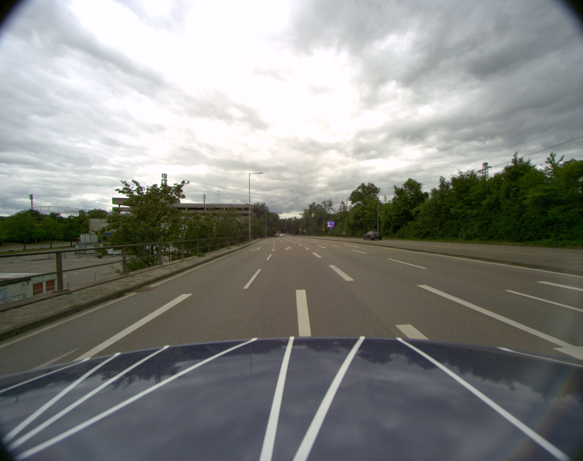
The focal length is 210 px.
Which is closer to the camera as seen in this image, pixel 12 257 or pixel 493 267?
pixel 493 267

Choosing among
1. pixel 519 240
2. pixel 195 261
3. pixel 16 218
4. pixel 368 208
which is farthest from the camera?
pixel 16 218

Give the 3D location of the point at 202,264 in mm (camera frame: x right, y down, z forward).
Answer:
(-4743, 1812, 11115)

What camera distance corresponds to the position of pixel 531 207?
15.2 meters

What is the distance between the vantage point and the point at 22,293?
16.5 m

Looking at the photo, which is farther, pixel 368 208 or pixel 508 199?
pixel 368 208

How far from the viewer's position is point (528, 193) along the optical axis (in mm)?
16146

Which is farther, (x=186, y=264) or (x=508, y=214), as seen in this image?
(x=508, y=214)

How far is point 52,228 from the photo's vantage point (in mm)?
74192

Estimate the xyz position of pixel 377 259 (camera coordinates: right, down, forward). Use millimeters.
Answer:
(4654, 1598, 11298)

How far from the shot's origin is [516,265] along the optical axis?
7.89m

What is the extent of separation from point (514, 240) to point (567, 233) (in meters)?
3.10

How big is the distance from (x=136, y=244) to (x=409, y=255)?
1714cm

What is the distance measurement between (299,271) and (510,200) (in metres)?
20.7

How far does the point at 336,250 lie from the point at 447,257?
7.39 m

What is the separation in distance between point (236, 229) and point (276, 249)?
11589mm

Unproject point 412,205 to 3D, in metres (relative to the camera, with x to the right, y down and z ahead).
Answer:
(18.99, -3.88, 32.85)

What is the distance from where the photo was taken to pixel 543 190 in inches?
610

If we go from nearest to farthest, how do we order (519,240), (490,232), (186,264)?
(186,264) < (519,240) < (490,232)

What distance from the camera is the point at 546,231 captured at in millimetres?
15241

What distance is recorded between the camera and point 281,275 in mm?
8034

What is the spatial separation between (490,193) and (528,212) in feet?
14.6

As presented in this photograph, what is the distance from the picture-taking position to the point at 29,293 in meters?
16.9
